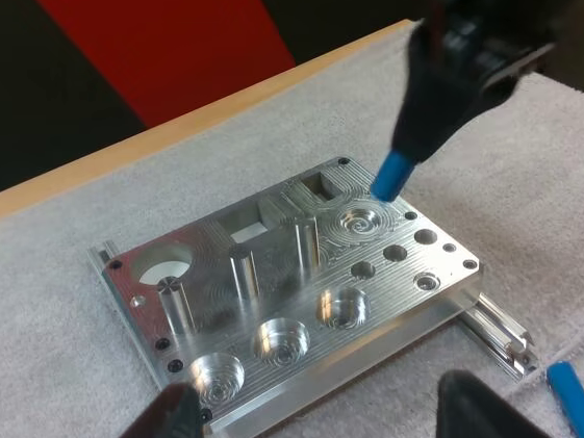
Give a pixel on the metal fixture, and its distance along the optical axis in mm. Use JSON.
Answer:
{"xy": [258, 281], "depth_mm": 479}

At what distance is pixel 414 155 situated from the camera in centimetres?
30.0

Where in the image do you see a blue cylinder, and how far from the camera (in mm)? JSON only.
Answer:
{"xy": [392, 175], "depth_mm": 324}

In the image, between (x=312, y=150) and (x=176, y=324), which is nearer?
(x=176, y=324)

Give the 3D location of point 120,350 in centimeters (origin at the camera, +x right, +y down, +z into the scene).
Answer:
(-13.9, 10.7, 51.5)

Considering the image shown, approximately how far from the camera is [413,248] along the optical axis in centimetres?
49.2

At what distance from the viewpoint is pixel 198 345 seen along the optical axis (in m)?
0.44

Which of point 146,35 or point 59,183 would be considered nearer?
point 59,183

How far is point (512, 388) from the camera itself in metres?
0.45

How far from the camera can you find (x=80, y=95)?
1.00 metres

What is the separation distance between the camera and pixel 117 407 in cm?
47.6

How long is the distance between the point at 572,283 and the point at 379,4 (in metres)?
0.90

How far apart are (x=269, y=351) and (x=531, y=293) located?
0.735 feet

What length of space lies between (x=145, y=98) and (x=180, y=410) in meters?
1.04

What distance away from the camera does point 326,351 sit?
1.412ft

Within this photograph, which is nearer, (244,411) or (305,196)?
(244,411)

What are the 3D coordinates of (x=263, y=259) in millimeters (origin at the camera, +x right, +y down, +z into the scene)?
(-22, 32, 496)

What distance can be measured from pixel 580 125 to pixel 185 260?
1.439 ft

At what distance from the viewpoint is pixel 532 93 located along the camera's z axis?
724 millimetres
